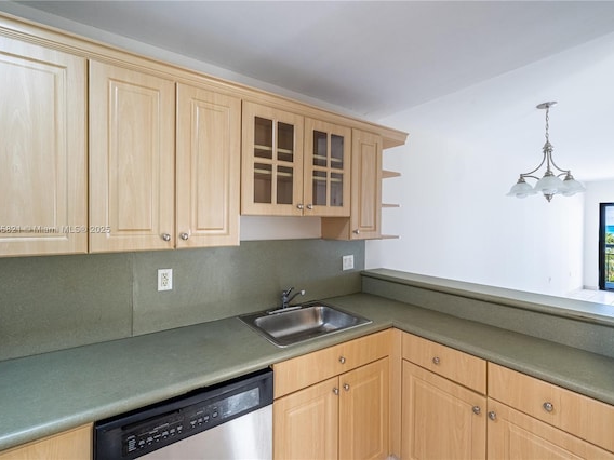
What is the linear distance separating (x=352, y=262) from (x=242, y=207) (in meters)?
1.14

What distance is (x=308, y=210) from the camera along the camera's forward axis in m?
1.80

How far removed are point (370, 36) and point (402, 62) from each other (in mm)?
331

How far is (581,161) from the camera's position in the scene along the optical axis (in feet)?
14.5

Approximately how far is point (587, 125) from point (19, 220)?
13.9 ft

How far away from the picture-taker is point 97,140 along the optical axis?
1.21 metres

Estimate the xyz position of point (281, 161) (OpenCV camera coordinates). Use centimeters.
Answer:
(-14, -38, 170)

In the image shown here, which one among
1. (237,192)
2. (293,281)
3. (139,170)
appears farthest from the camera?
(293,281)

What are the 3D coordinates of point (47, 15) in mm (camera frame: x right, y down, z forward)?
(-1149, -951, 1390)

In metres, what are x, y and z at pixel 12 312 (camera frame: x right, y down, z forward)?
(-1.20, 0.34, 1.28)

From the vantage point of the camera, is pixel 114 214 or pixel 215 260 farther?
pixel 215 260

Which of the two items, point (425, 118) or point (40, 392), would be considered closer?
point (40, 392)

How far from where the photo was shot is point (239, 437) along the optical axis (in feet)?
4.00

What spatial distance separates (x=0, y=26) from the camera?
3.40ft

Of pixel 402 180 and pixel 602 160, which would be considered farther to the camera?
pixel 602 160

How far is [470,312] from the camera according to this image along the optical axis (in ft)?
5.82

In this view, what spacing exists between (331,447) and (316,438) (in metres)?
0.12

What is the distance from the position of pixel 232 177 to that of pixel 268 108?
0.43 meters

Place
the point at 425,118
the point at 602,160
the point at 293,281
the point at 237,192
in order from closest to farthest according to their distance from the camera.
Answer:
the point at 237,192, the point at 293,281, the point at 425,118, the point at 602,160

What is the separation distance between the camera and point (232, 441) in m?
1.20

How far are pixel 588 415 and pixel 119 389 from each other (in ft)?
5.41

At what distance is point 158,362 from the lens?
4.15 feet

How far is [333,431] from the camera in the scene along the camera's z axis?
150 centimetres
